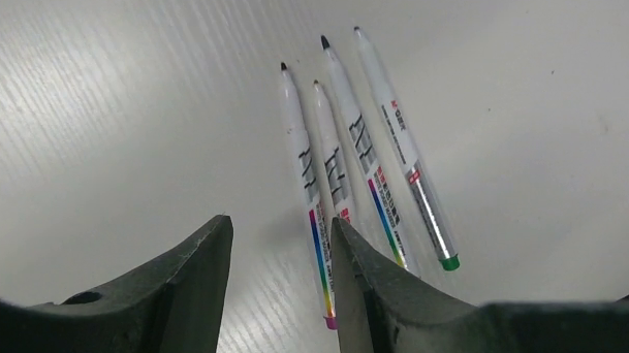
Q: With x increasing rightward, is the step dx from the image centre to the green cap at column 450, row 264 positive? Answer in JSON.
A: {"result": "yes"}
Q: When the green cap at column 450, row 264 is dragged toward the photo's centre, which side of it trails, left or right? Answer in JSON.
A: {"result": "right"}
